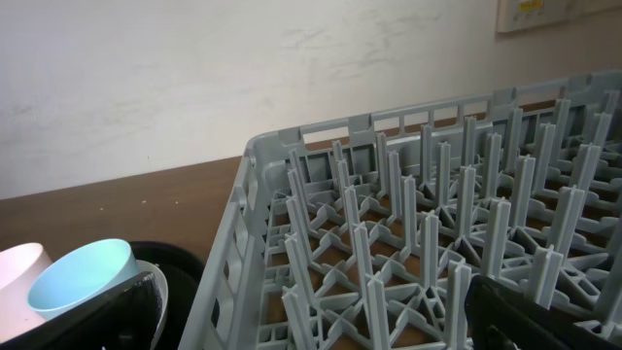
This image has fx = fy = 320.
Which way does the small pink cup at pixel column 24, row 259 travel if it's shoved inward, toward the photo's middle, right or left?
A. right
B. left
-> A
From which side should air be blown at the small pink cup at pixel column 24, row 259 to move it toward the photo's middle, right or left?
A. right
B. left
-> B
